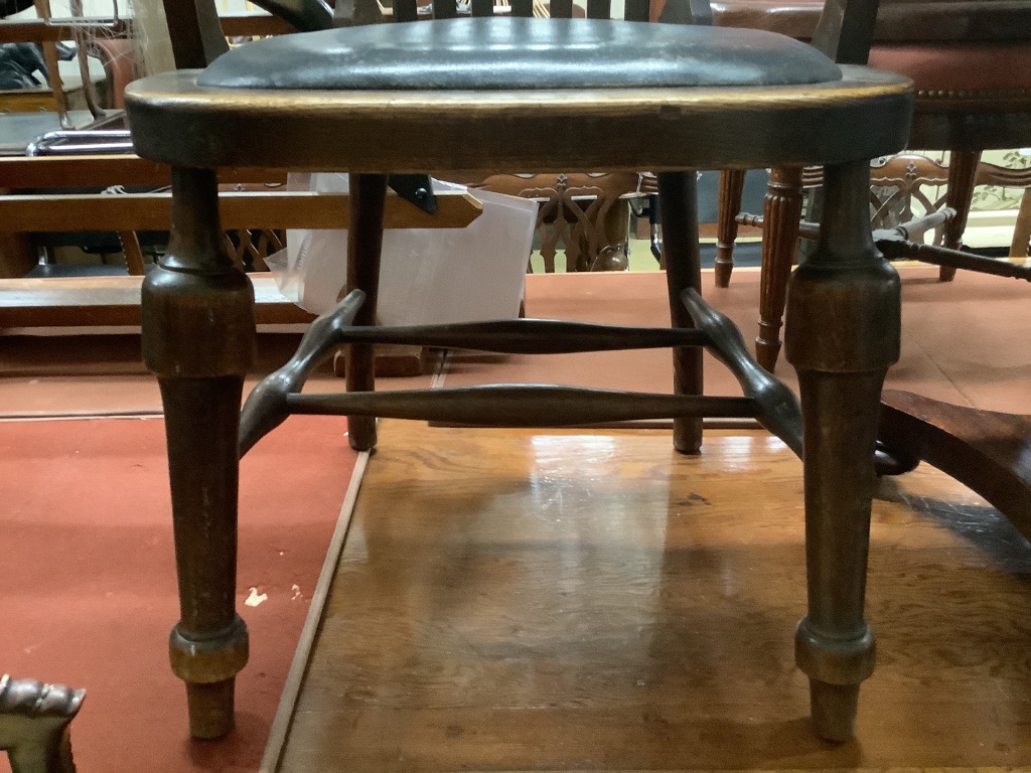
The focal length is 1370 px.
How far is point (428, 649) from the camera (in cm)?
107.9
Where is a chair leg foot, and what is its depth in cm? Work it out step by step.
Pixel: (833, 711)
Edges: (826, 682), (842, 742)
Size in pixels = sqrt((842 - 826)^2 + (742 - 682)^2) = 62 px
Real size ≈ 4.3 cm
Depth = focal length * real size / size in pixels = 1370 * 4.3 / 62 = 95.0 cm
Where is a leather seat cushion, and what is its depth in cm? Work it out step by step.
Pixel: (518, 57)
Edges: (203, 73), (832, 62)
Size in pixels = sqrt((832 - 203)^2 + (73 - 62)^2) = 629 px
Real size ≈ 38.3 cm
Depth = focal length * real size / size in pixels = 1370 * 38.3 / 629 = 83.4 cm
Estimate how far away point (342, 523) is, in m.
1.273
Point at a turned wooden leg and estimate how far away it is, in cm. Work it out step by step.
Pixel: (841, 438)
Edges: (832, 739), (849, 166)
Size in pixels = sqrt((849 - 832)^2 + (739 - 166)^2) = 573 px
Real size ≈ 37.1 cm
Depth = focal length * real size / size in pixels = 1370 * 37.1 / 573 = 88.7 cm
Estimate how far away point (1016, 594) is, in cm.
115.3
